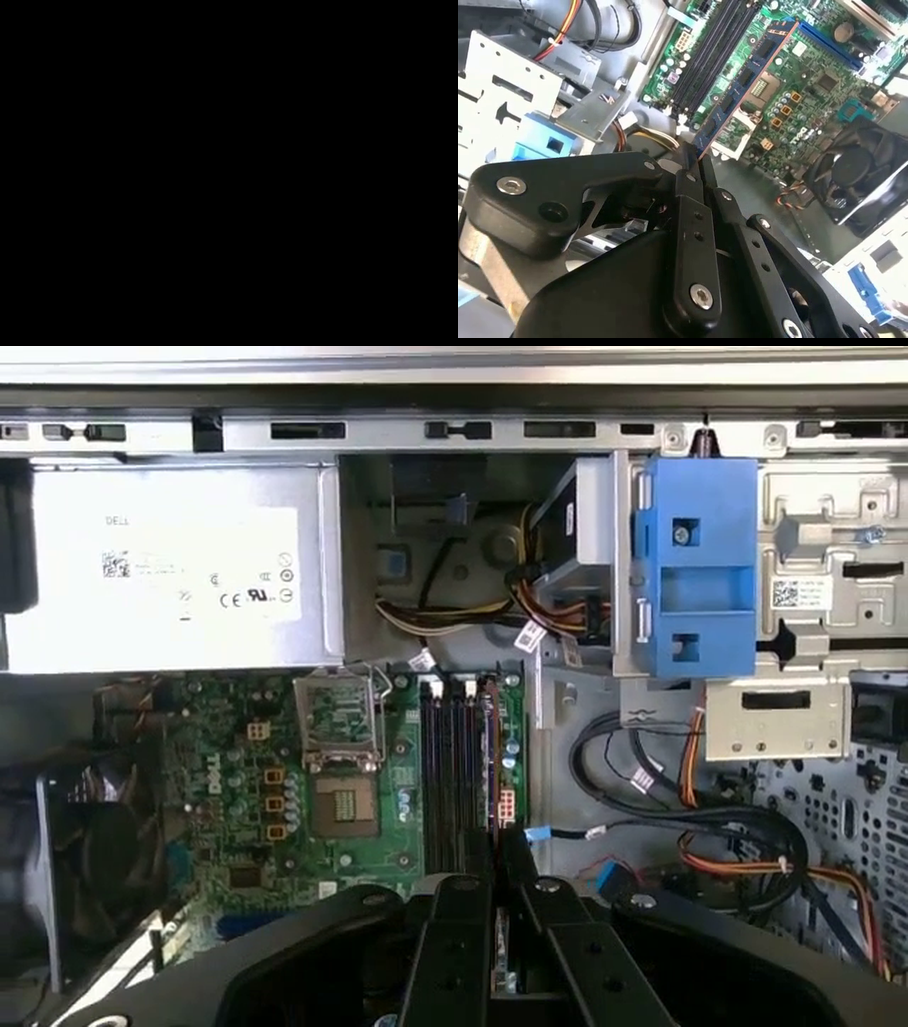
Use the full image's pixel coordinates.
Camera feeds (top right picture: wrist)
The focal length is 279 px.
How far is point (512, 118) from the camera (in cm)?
20.8
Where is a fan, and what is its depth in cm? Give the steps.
Pixel: (862, 173)
Opposite edges: (827, 212), (901, 137)
Apparent size = sqrt((901 - 827)^2 + (212 - 137)^2) = 105 px
Real size ≈ 9.2 cm
Distance from the camera = focal length * real size / apparent size = 279 * 9.2 / 105 = 24.4 cm
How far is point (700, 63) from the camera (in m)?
0.317
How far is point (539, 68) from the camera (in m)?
0.189
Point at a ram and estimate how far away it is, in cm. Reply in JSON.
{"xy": [742, 88], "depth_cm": 14.5}
